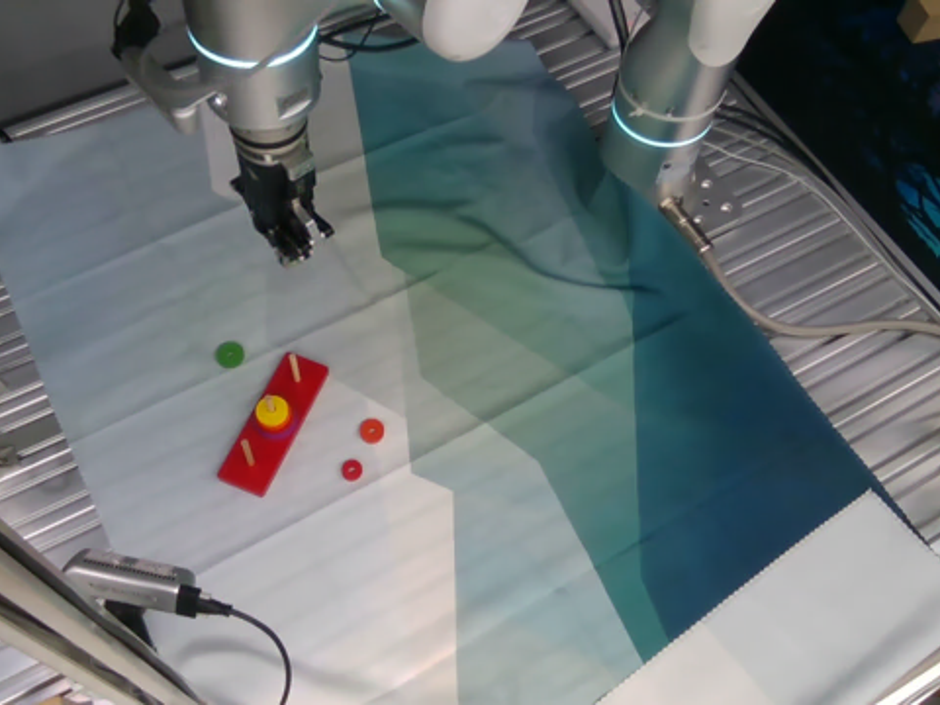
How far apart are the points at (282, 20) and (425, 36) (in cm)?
10.7
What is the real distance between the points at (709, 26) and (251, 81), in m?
0.48
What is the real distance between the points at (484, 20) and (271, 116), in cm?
19.7
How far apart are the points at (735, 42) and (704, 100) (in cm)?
8.2
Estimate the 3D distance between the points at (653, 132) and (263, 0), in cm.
57.5
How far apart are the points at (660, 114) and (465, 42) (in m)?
0.46
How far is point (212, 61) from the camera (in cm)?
70.3
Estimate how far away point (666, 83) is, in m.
1.00
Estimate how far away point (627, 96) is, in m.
1.06
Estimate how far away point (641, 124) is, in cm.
107.0
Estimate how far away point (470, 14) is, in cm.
63.4
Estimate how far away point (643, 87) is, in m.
1.03
